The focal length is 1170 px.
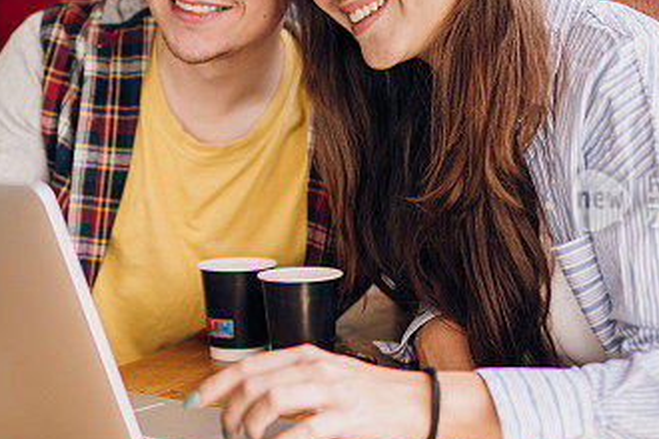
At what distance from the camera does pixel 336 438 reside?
1.07 m

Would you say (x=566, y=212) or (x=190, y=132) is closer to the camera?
(x=566, y=212)

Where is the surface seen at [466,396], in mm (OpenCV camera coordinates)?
(127, 165, 1118)

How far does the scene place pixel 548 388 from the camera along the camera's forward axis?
1.13m

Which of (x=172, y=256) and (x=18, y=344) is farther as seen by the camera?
(x=172, y=256)

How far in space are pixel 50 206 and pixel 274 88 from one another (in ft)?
3.46

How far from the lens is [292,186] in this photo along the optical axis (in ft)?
5.88

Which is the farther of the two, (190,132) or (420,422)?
(190,132)

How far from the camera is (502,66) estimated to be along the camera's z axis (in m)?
1.30

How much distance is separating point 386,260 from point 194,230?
355 millimetres

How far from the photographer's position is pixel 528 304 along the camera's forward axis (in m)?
1.33

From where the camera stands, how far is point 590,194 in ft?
4.05

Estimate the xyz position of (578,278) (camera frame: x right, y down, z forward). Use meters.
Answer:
(0.26, 0.06, 1.27)

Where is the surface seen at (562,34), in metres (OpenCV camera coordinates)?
(0.25, -0.20, 1.31)

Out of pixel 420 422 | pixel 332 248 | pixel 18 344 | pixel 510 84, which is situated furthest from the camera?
pixel 332 248

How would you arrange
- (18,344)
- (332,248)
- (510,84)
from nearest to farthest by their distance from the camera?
(18,344)
(510,84)
(332,248)

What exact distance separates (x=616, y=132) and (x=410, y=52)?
299 millimetres

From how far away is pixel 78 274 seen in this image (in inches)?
33.2

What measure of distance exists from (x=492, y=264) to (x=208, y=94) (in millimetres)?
660

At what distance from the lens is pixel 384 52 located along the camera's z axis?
4.58ft

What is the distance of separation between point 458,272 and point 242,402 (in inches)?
17.4

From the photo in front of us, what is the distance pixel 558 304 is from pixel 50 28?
98cm

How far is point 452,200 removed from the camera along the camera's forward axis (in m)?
1.36
